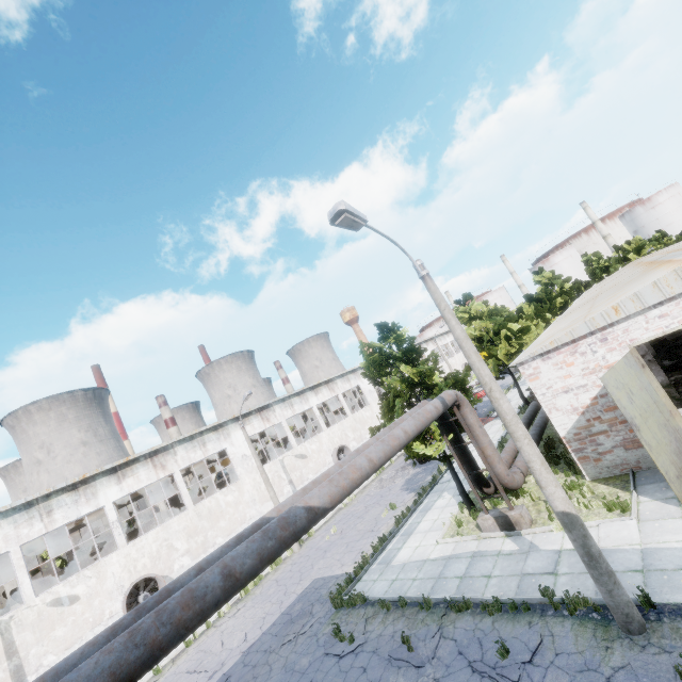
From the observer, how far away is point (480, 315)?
2653cm

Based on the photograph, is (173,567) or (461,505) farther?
(173,567)

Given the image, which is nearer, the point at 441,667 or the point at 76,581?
the point at 441,667

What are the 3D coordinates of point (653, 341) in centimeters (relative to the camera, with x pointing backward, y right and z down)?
(-2572, 2359, 4)

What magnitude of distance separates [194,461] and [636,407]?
81.2ft

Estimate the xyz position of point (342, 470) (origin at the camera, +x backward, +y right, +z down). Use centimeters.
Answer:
(-800, 4, 304)

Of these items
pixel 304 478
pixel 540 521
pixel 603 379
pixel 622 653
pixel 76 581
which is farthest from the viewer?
pixel 304 478

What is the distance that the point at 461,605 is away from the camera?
385 inches

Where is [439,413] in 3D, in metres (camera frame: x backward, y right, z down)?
(-11.68, 3.38, 2.50)

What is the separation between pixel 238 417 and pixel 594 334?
24.5m

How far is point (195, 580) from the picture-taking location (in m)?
5.25

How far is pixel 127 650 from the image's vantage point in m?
4.29

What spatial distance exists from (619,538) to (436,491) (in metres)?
10.8

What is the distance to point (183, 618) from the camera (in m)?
4.77

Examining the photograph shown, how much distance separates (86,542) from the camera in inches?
3073

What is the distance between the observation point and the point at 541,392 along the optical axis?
13297 millimetres

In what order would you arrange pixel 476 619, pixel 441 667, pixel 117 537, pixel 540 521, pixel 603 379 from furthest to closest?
pixel 117 537 → pixel 540 521 → pixel 603 379 → pixel 476 619 → pixel 441 667

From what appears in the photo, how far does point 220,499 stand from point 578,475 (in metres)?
21.8

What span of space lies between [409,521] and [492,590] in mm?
7729

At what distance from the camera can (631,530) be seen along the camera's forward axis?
30.8 feet

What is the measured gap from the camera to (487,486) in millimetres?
13430

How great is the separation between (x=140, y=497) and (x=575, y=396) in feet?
135

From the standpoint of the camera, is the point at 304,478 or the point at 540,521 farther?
the point at 304,478
